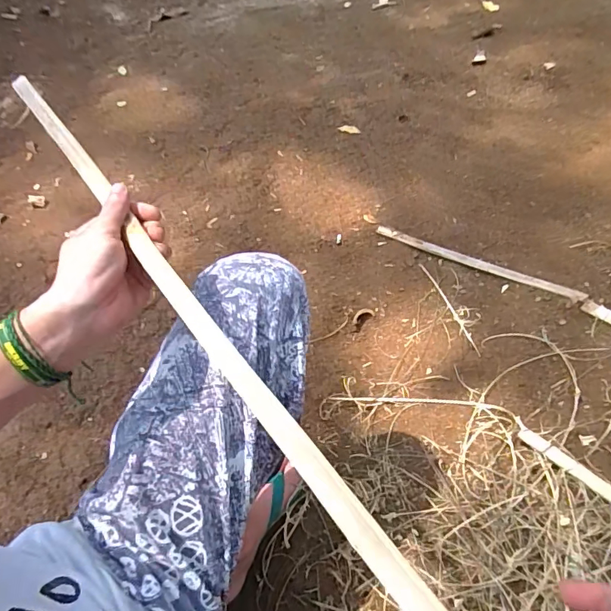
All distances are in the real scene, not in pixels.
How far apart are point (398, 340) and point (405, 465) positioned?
0.256m

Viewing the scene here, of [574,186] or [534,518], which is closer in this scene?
[534,518]

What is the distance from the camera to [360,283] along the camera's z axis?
1.007m

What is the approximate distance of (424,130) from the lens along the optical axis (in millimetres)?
1339

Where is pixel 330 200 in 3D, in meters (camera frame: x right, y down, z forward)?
(0.067, -0.271, 1.216)

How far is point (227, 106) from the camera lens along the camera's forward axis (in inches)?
62.87

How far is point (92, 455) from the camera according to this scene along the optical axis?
843 millimetres

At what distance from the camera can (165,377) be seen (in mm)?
463

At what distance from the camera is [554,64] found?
1509 millimetres

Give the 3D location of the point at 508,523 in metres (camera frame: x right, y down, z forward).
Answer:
(0.305, 0.328, 0.645)

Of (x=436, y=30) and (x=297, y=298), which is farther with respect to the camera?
(x=436, y=30)

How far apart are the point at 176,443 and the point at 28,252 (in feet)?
3.440

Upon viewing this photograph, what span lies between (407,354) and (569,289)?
1.183 feet

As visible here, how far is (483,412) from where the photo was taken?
771 millimetres

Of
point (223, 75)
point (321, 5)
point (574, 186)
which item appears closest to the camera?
point (574, 186)

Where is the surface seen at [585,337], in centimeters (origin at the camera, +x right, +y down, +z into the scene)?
(52.7, 6.1, 82.0)

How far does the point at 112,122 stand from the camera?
5.621 feet

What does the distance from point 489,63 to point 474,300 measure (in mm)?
1034

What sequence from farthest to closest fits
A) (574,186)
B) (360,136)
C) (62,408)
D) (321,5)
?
(321,5), (360,136), (574,186), (62,408)

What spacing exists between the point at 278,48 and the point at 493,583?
6.044 feet

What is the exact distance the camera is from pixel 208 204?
1.261 metres

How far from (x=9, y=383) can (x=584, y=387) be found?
83.2 centimetres

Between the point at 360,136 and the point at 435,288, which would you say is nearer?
the point at 435,288
